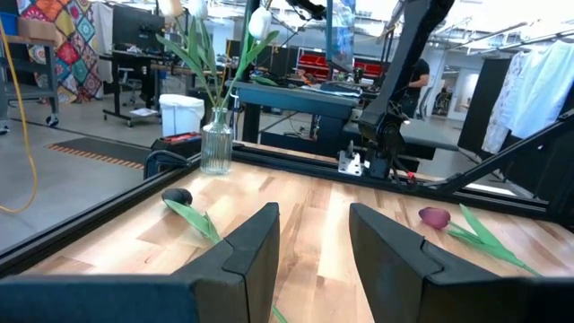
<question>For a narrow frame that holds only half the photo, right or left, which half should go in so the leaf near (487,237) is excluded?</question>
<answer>left</answer>
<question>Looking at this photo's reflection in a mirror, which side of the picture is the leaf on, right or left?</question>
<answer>left</answer>
